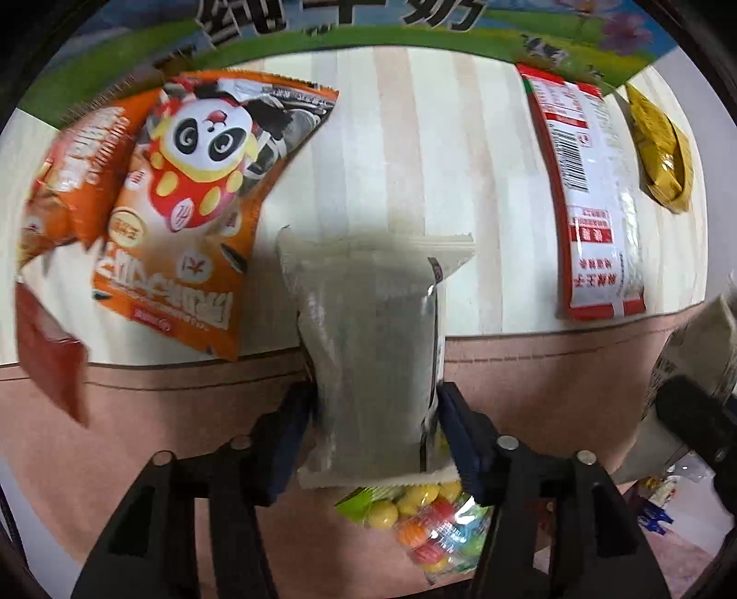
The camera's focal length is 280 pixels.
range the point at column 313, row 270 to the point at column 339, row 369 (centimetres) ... 3
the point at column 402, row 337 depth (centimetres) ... 9
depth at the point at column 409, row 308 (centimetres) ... 9
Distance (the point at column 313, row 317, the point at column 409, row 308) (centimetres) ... 3
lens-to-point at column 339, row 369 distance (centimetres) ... 9
